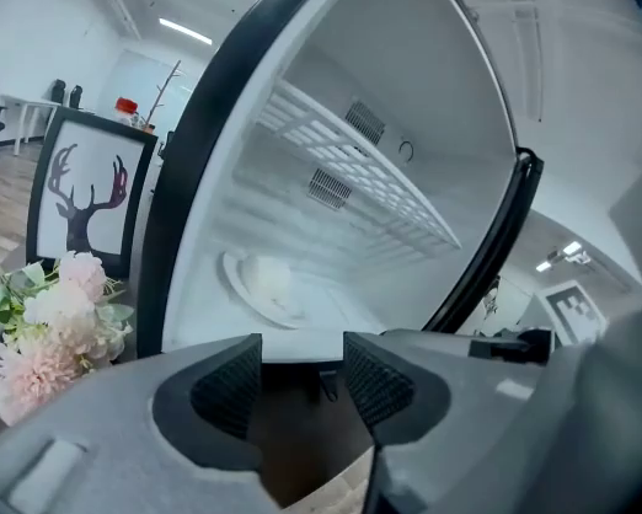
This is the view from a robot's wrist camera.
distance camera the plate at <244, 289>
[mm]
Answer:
220 millimetres
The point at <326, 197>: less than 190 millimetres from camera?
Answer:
no
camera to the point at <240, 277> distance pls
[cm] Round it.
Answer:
23 centimetres
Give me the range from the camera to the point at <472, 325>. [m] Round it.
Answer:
0.31 metres
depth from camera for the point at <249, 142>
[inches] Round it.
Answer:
9 inches
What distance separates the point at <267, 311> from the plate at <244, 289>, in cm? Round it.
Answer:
4 centimetres
